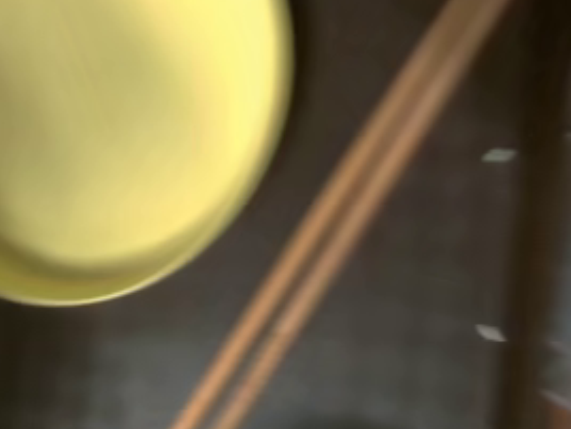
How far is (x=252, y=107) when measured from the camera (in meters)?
0.275

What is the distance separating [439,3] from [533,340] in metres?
0.126

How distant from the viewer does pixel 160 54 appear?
0.285 m

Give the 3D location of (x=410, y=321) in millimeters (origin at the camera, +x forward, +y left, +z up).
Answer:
(264, -45, -40)

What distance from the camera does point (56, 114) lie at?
292 mm

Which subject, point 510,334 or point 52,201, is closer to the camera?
point 510,334

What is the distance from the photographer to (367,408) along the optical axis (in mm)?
264

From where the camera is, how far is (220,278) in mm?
276

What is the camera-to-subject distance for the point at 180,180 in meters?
0.281

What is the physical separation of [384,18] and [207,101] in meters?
0.074

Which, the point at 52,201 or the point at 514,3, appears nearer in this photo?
the point at 514,3

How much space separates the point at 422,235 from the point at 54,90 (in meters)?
0.165

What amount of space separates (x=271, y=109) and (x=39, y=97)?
10.6 centimetres

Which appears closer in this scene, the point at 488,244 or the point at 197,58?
the point at 488,244

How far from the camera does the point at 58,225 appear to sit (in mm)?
290

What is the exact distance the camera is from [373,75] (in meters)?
0.271

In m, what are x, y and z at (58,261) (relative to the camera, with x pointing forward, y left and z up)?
(0.289, 0.098, -0.020)

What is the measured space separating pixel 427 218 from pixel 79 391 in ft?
0.520

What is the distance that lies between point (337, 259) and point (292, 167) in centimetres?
3.9

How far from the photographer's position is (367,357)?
26.5cm

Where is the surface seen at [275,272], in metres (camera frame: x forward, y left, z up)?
(0.273, 0.005, -0.023)
